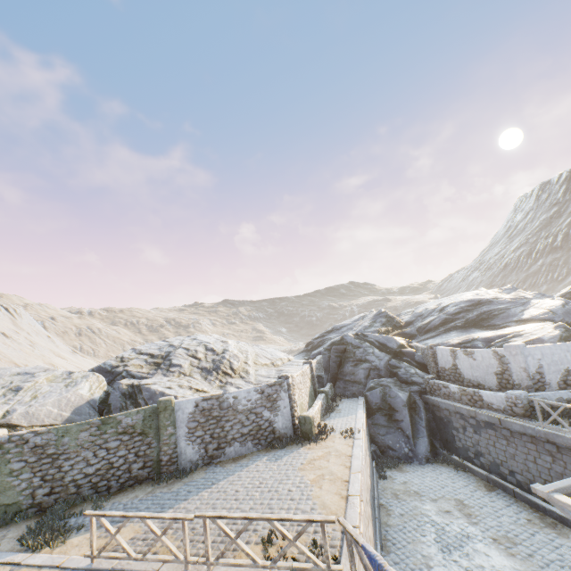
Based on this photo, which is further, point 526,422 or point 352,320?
point 352,320

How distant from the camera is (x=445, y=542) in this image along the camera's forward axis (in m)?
10.8

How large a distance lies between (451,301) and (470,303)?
2588mm

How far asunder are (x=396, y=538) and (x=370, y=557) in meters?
8.76

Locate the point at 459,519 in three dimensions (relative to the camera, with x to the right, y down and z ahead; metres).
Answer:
(7.25, 9.79, 11.93)

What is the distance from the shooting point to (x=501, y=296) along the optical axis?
29453 mm

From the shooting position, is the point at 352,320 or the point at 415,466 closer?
the point at 415,466

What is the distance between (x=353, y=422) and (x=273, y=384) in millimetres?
5192

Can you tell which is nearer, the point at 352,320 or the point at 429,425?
the point at 429,425

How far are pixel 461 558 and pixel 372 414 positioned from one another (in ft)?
31.6

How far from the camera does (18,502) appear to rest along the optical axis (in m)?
10.7

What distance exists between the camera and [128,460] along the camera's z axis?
477 inches

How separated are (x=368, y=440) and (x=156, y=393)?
12635 mm

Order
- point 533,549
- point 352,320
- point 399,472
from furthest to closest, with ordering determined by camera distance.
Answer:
point 352,320, point 399,472, point 533,549

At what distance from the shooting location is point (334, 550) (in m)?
6.89

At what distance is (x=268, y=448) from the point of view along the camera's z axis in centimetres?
1395

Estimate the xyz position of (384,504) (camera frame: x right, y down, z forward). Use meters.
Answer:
(4.75, 10.46, 13.64)

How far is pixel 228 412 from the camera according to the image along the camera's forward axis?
13.8 meters

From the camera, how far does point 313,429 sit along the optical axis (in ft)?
46.9

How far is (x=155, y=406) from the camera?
1288 cm

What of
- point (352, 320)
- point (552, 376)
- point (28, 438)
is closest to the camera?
point (28, 438)

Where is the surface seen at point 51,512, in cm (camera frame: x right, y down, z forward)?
(-852, 826, 1038)

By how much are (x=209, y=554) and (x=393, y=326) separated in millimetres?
27694
